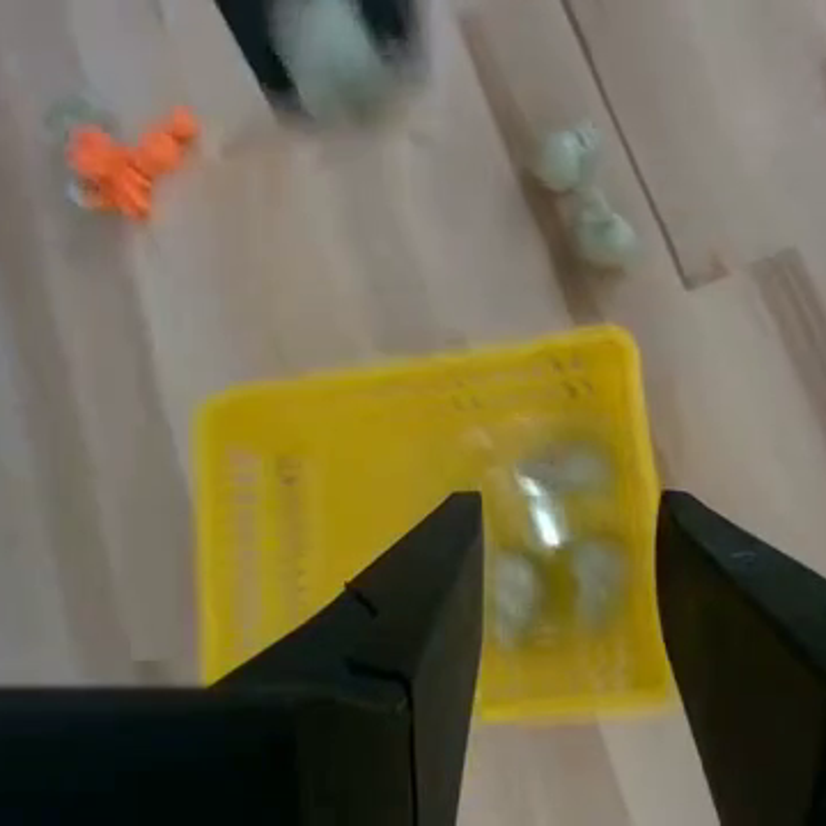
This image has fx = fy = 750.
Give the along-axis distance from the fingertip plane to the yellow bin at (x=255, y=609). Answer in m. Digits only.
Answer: 0.125
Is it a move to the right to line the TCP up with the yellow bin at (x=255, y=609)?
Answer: no
